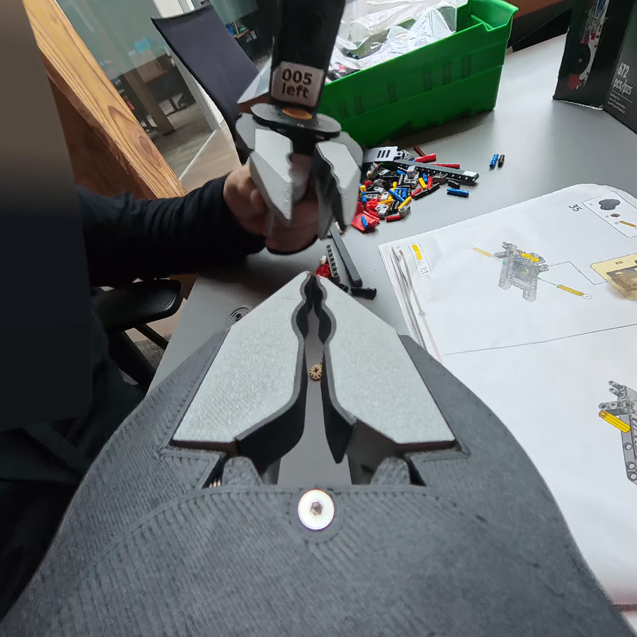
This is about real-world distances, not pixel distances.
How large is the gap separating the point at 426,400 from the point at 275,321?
5.3 centimetres

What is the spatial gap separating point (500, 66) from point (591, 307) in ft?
1.169

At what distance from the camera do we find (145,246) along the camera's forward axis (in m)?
0.383

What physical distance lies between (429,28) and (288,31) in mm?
417

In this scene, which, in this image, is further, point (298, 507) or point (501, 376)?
point (501, 376)

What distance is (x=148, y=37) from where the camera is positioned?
329.4cm

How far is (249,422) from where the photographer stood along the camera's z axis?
6.9 cm

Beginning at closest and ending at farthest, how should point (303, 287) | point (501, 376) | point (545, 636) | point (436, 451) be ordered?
1. point (545, 636)
2. point (436, 451)
3. point (303, 287)
4. point (501, 376)

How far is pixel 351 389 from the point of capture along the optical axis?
0.077 metres

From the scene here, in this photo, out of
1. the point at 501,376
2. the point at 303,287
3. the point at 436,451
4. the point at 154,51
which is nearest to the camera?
the point at 436,451

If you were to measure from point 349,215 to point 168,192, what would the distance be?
3.040ft

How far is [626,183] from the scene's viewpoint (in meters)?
0.256

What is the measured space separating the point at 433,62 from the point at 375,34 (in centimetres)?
19.7

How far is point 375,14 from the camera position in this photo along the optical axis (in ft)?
1.559

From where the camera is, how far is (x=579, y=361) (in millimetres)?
182

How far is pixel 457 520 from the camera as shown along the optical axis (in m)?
0.050

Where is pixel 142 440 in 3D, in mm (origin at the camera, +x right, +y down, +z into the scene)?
(-38, 26, 65)

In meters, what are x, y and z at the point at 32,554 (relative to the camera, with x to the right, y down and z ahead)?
(-0.224, 0.184, 0.236)

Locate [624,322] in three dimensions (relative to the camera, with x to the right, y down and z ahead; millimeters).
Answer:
(189, 2, 187)

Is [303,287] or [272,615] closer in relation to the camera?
[272,615]

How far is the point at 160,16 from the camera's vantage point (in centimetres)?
325.3

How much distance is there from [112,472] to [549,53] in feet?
2.397
